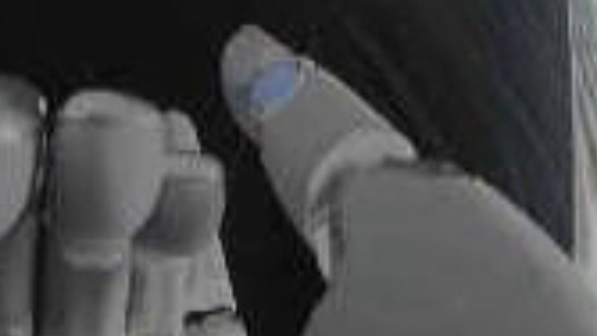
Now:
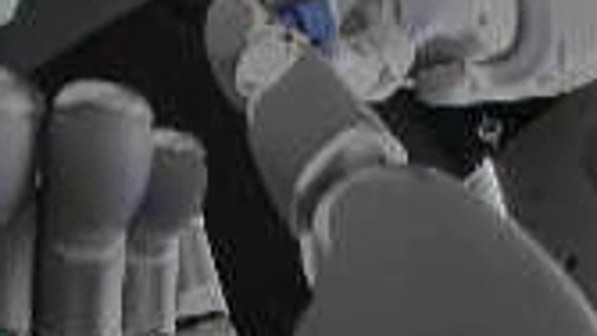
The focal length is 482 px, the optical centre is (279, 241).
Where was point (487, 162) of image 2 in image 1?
out of view
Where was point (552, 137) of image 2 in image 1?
out of view
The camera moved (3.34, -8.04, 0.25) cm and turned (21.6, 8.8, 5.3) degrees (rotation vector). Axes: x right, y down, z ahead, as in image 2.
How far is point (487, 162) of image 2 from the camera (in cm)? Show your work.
Match in image 1: out of view, so can't triangulate
Depth ≈ 304.2 cm
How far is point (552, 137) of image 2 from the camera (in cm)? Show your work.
Match in image 1: out of view, so can't triangulate
Depth ≈ 255.3 cm
